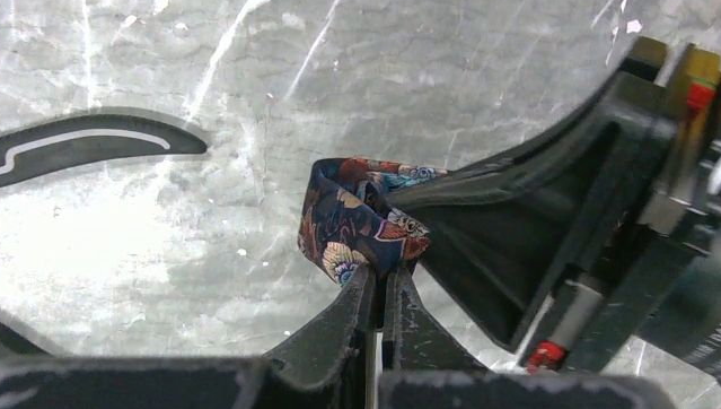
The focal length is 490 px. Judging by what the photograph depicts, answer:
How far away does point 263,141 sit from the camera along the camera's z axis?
0.681ft

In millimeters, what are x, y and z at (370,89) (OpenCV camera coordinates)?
(5, -49, 209)

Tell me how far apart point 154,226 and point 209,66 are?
69mm

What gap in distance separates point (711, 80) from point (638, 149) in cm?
3.5

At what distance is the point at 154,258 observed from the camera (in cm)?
21.3

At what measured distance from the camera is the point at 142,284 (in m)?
0.214

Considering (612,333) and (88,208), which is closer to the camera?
(612,333)

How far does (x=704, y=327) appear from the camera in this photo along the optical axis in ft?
0.382

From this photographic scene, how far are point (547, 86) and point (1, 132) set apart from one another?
22.3cm

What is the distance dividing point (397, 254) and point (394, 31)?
109mm

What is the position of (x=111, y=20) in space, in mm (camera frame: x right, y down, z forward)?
(-91, -67, 188)

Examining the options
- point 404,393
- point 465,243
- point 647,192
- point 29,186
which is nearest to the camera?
point 404,393

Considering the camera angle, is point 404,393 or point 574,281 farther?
point 574,281

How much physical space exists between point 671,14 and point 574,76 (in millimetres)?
58

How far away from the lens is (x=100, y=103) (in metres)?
0.195

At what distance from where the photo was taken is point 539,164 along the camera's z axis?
13.5 cm

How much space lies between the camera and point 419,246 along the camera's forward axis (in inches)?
5.79

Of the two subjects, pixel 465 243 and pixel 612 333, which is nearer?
pixel 612 333

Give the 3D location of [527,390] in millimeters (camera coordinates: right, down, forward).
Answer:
(11, 13, 31)

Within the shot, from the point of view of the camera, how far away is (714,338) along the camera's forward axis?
0.381 ft

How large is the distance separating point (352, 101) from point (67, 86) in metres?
0.107

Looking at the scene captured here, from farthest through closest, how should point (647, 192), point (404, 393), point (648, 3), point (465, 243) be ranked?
point (648, 3)
point (465, 243)
point (647, 192)
point (404, 393)

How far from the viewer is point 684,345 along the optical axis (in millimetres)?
122
